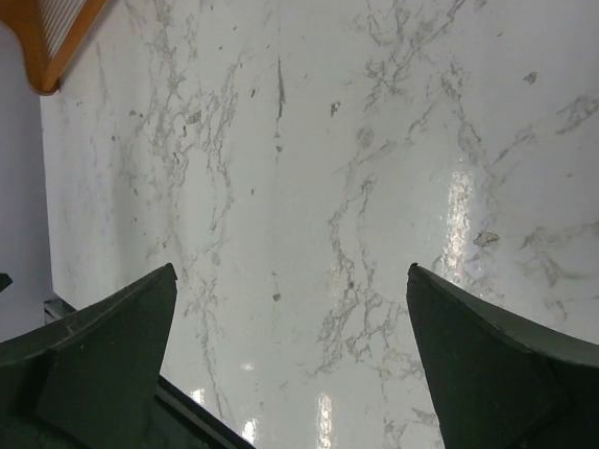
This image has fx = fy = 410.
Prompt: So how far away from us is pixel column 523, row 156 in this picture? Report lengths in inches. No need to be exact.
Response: Approx. 8 in.

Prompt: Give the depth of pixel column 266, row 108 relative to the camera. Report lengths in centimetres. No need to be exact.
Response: Approx. 32 cm.

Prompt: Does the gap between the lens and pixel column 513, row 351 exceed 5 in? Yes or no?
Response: No.

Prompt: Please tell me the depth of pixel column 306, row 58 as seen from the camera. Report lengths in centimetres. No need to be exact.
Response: Approx. 29 cm.

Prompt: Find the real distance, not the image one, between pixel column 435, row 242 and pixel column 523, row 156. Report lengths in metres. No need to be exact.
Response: Approx. 0.07 m.

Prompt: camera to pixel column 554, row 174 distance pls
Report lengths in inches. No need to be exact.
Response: Approx. 8 in.

